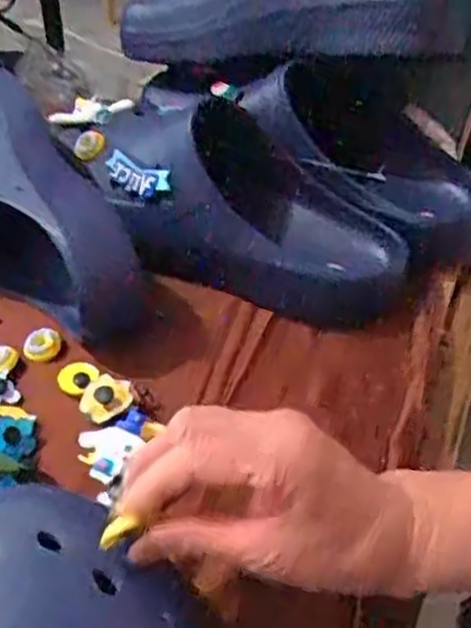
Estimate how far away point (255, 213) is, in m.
0.503
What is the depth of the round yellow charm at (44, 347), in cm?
51.1
